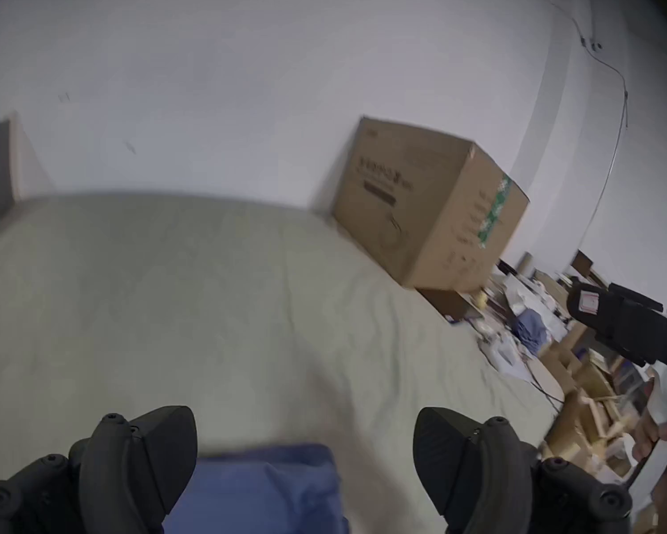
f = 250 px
In this image, which is closer: pixel (143, 356) or pixel (401, 136)?
Pixel (143, 356).
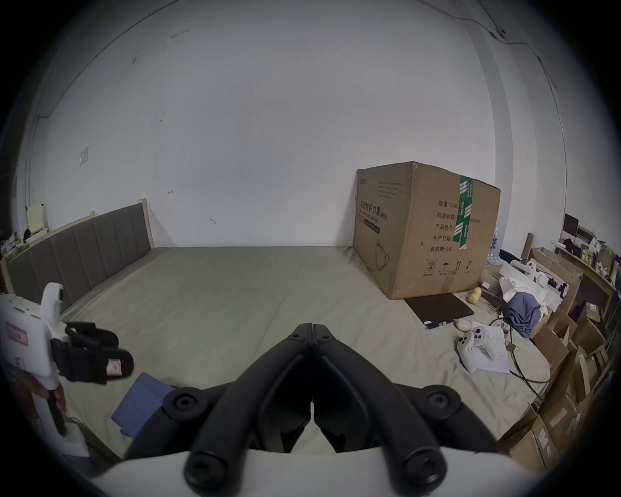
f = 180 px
In this image, which is closer: pixel (280, 294) or pixel (352, 221)?
Pixel (280, 294).
